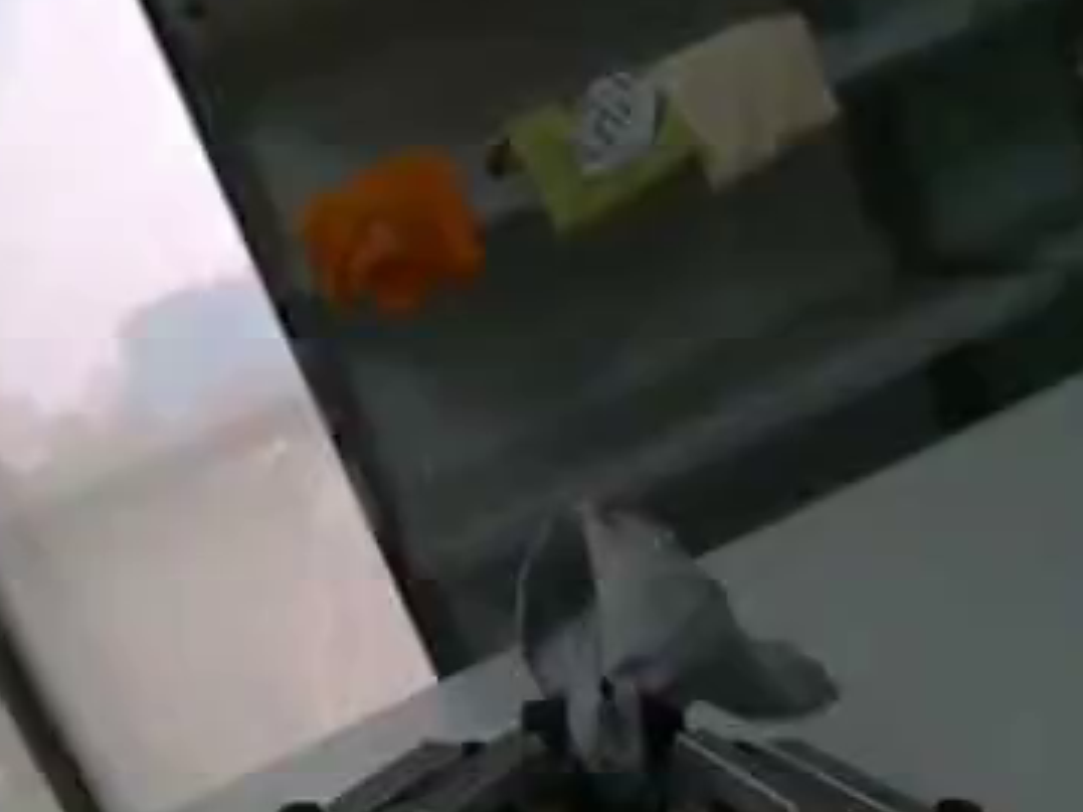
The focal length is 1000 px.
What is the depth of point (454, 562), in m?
1.146
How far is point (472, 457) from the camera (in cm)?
150.6
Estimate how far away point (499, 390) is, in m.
1.525
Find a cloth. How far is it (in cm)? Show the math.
Position in the image: (746, 83)
Endpoints: (721, 31), (783, 152)
Span in pixels = √((783 - 721)² + (152 - 31)²) = 136 px
Physical span ≈ 15.6 cm
Depth = focal length · physical span / span in pixels = 1000 · 15.6 / 136 = 114.7 cm
